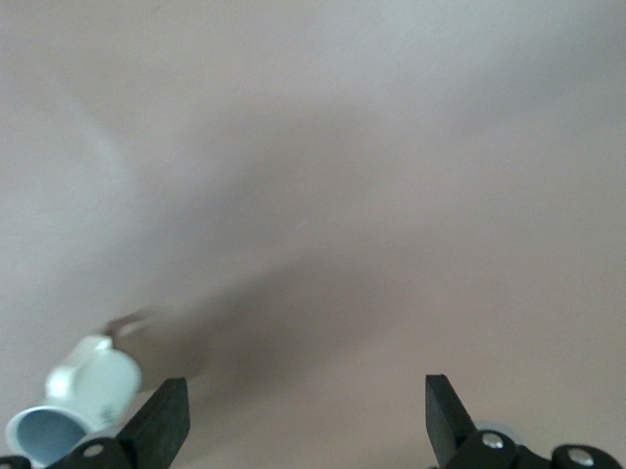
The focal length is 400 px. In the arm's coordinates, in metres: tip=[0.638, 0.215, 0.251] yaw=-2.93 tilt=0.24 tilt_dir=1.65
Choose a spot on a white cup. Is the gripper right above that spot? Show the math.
White cup: pixel (94, 387)
Going straight down, the gripper lands at: (330, 207)
Gap right in the image ≈ -0.242 m
Gap up in the image ≈ -0.172 m
Image right, in the arm's axes = (cos(yaw), sin(yaw)) = (cos(-2.93), sin(-2.93)) = (-0.978, -0.210)
Image up, in the arm's axes = (-sin(yaw), cos(yaw)) = (0.210, -0.978)
Move = gap right × image right + gap up × image up = -0.242 × (-0.978, -0.210) + (-0.172) × (0.210, -0.978) = (0.201, 0.219) m
Target = tip + move = (0.638, 0.215) + (0.201, 0.219) = (0.839, 0.434) m
Distance to move = √(0.201² + 0.219²) = 0.297 m
Lined up (within 0.02 m)? 0.297 ≥ 0.02, so no
